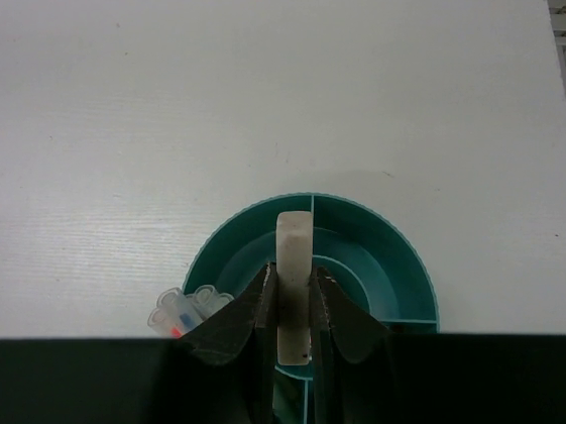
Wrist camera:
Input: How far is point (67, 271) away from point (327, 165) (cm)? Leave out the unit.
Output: 23.2
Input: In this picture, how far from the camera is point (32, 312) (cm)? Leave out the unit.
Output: 31.2
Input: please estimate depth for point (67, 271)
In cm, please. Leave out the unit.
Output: 32.2
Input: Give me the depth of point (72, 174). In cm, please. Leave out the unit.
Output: 34.7
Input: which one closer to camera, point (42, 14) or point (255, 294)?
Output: point (255, 294)
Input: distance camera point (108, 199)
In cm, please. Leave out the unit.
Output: 34.0
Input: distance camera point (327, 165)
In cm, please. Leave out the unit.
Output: 34.9
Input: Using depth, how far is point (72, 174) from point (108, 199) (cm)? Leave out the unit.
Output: 4.1
